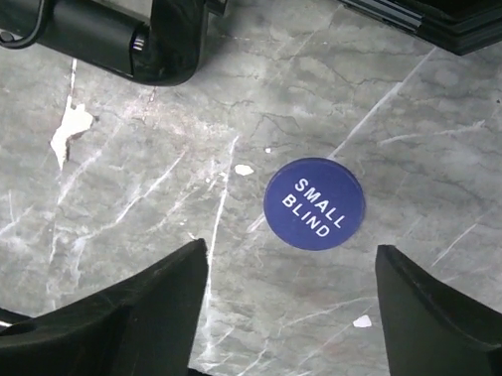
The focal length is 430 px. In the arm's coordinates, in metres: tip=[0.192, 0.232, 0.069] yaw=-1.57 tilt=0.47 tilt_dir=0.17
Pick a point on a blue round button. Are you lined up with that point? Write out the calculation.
Blue round button: pixel (314, 200)
Where the gripper would land: (304, 188)
Offset right in the picture ≈ 0.005 m
Offset up in the picture ≈ -0.007 m
Picture right, in the arm's axes = (cos(yaw), sin(yaw)) = (cos(-1.57), sin(-1.57)) = (0.001, -1.000)
Picture up, in the arm's axes = (-sin(yaw), cos(yaw)) = (1.000, 0.001)
Move = offset right × picture right + offset up × picture up = 0.005 × (0.001, -1.000) + (-0.007) × (1.000, 0.001) = (-0.007, -0.005) m
New position = tip + move = (0.192, 0.232) + (-0.007, -0.005) = (0.185, 0.227) m
Length of the move = √((-0.007)² + (-0.005)²) = 0.009 m
Lined up (within 0.02 m)? 0.009 < 0.02, so yes
